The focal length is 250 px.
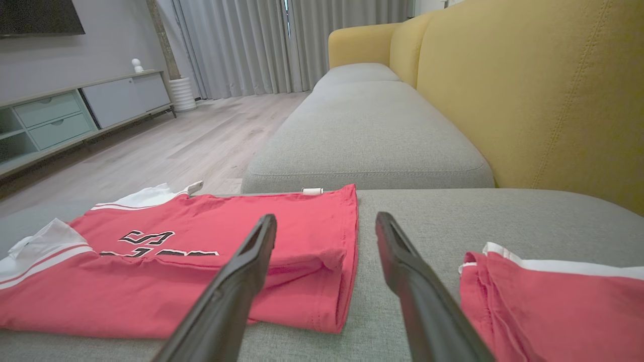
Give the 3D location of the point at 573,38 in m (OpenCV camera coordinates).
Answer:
(0.371, -0.240, 0.340)

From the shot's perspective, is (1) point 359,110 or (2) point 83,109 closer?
(1) point 359,110

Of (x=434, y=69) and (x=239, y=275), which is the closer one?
(x=239, y=275)

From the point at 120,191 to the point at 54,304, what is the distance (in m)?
1.404

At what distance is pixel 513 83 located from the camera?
0.469 m

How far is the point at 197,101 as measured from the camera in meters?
3.535

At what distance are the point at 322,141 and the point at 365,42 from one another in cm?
222.2

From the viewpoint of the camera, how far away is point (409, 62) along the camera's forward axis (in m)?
1.401

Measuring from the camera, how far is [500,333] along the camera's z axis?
0.447 feet

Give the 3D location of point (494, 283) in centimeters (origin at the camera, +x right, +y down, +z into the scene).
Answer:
(11.5, 5.5, 16.3)

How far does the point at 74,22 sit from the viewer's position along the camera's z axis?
1.858 metres

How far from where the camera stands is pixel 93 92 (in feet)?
5.954

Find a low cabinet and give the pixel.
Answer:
(75, 110)

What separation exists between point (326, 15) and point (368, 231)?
352.2 centimetres

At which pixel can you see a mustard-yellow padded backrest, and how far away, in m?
(528, 100), 0.431 m

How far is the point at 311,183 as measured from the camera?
1.701 feet

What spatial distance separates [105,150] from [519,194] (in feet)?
8.606

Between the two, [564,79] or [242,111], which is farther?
[242,111]

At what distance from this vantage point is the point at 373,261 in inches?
9.25
